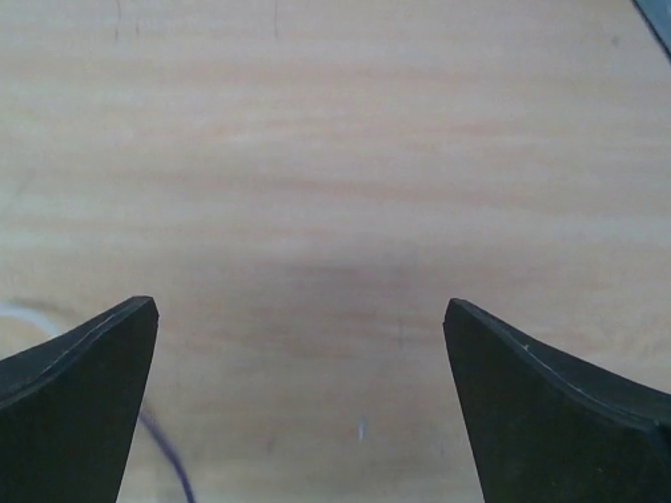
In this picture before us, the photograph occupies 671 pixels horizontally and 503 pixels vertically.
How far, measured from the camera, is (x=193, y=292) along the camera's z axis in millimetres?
230

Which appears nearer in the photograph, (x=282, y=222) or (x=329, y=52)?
(x=282, y=222)

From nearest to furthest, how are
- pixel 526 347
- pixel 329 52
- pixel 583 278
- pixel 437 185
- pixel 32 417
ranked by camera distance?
pixel 32 417, pixel 526 347, pixel 583 278, pixel 437 185, pixel 329 52

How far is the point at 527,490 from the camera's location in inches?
3.79

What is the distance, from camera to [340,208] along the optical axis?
0.263 m

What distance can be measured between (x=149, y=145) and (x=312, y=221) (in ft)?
0.321

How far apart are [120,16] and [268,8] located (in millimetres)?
96

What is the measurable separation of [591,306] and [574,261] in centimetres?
2.5

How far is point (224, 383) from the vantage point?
0.687 ft

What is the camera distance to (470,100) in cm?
31.6

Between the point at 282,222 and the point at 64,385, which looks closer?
the point at 64,385

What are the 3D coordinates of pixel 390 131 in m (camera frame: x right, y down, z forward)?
(0.031, -0.068, 0.296)

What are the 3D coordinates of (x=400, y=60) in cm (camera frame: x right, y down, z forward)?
(4.1, -12.1, 33.1)

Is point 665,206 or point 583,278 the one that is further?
point 665,206

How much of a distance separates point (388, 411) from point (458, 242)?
0.093 m

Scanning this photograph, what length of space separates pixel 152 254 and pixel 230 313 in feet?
0.157

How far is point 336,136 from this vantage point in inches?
11.40

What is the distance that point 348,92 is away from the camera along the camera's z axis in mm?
310

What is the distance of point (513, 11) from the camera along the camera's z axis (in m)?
0.371

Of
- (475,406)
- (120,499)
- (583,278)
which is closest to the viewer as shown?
(475,406)

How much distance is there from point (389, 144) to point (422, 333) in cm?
11.2

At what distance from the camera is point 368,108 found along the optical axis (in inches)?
11.99

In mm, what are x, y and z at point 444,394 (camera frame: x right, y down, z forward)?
(44, 59, 217)
